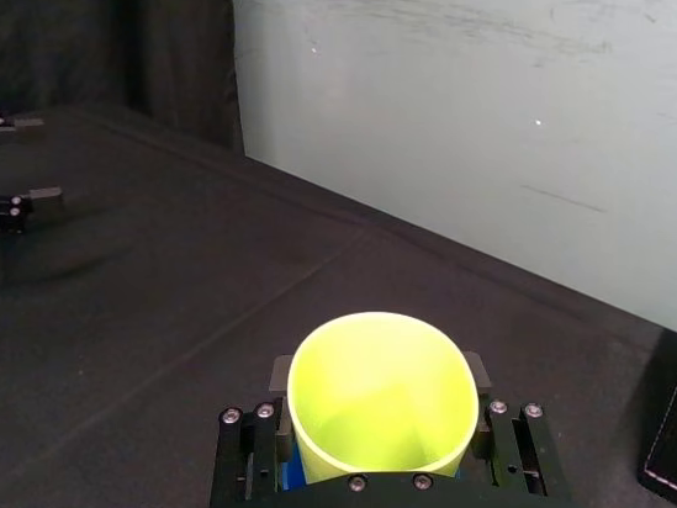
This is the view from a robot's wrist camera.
> depth of the point at (548, 114)
[meters] Round it. Reply in plain English.
The camera depth at the point at (548, 114) is 0.60 m.
> Give a pixel on the yellow-green cup, and its distance along the optical axis in meters.
(381, 397), 0.18 m
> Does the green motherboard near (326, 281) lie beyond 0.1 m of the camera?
I can't spot any green motherboard.
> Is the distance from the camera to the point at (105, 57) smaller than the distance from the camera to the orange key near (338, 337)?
This image doesn't seem to have an orange key in it.
> Estimate how far from the lens the point at (121, 78) is. [meters] Round it. Reply in plain English.
The estimated depth of the point at (121, 78) from the camera is 0.80 m.
